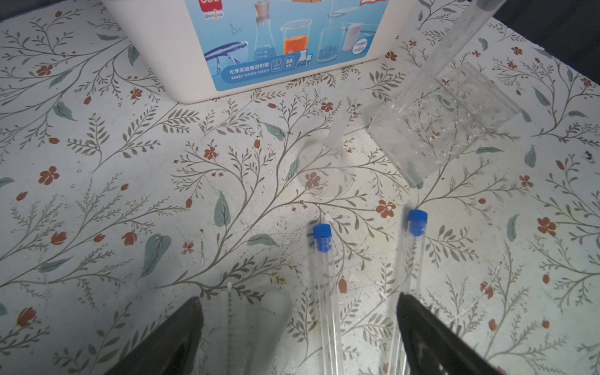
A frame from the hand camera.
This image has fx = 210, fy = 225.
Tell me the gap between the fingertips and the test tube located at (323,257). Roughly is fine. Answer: It measures 90 mm.
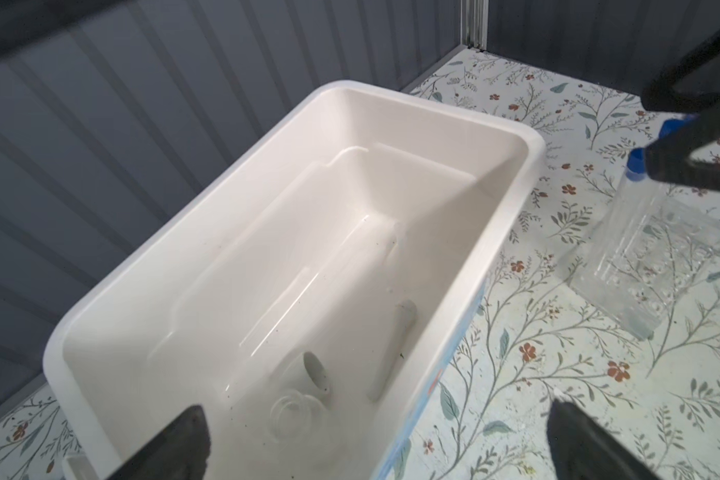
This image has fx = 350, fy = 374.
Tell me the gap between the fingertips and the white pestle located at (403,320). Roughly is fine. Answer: It measures 290 mm.
